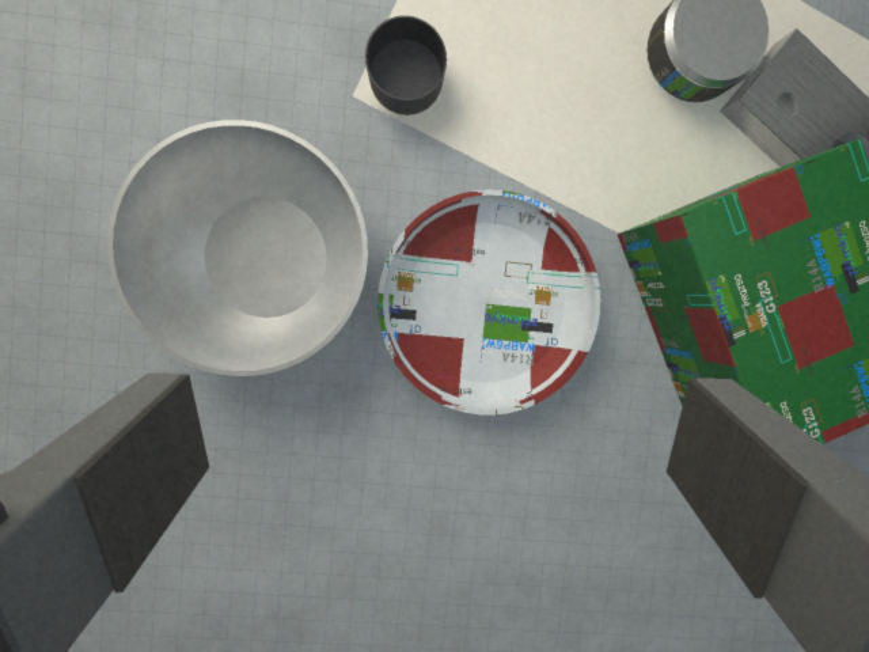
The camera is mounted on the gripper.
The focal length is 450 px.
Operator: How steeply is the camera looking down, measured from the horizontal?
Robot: 85 degrees
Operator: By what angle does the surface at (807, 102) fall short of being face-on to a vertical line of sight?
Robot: 0 degrees
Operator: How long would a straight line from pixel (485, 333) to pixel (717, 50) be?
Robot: 28.4 centimetres
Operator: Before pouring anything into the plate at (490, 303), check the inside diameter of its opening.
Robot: 17.2 centimetres
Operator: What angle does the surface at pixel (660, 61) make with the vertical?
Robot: 0 degrees
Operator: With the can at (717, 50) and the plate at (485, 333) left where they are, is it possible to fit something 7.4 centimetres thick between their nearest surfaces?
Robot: yes
